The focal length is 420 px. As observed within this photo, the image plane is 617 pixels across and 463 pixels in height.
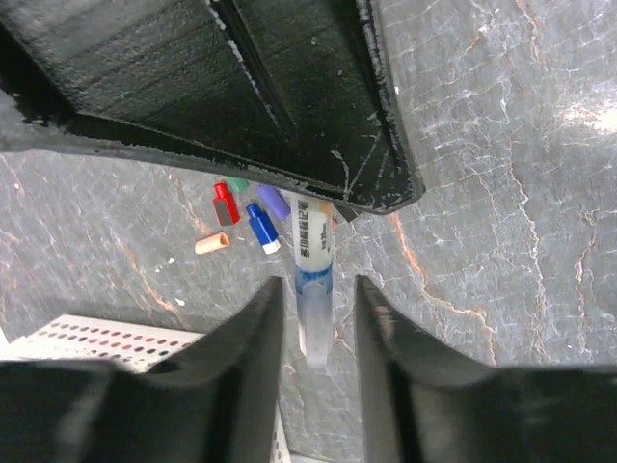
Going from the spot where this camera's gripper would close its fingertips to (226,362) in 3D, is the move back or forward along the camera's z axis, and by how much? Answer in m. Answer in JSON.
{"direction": "back", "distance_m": 0.073}

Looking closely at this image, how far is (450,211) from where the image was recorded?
0.918 ft

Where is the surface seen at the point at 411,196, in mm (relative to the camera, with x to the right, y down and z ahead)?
(26, -9, 104)

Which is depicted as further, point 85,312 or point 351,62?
point 85,312

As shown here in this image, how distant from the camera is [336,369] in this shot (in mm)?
380

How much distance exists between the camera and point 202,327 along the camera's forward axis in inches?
16.57

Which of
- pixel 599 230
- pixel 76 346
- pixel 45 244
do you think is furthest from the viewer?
pixel 45 244

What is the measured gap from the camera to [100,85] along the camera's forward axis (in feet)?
0.249

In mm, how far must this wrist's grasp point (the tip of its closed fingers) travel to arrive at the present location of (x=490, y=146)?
167

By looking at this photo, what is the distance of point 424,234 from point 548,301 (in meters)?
0.096

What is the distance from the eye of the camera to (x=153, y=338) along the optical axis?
0.423 meters

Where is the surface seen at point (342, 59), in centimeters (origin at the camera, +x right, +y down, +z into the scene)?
(0.7, -3.4, 8.3)

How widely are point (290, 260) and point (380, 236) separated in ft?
0.266

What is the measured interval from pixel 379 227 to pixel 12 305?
492 mm

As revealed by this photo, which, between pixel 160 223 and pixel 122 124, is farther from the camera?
pixel 160 223

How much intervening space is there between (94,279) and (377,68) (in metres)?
0.449

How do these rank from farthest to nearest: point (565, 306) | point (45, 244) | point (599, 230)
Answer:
point (45, 244)
point (565, 306)
point (599, 230)

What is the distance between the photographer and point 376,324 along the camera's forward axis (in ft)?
0.314

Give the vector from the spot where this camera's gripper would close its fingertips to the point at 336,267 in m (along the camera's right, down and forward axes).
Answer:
(0.019, 0.010, 0.183)

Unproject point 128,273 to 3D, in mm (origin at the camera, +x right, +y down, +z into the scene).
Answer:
(-181, 42, 427)

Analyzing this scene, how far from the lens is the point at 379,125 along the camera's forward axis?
92mm

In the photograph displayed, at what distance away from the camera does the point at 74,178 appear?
39.7cm

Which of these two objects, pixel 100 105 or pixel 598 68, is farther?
pixel 598 68

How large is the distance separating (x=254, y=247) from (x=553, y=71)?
0.803ft

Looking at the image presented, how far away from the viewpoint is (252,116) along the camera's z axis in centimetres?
8.5

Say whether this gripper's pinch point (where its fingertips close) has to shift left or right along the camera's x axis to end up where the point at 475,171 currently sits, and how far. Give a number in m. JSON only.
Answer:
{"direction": "right", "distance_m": 0.104}

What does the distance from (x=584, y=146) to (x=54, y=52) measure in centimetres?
26.2
